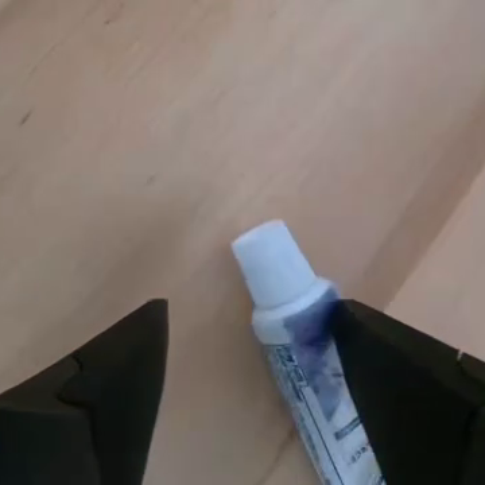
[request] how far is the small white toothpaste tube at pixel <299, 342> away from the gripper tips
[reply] ~1.2 centimeters
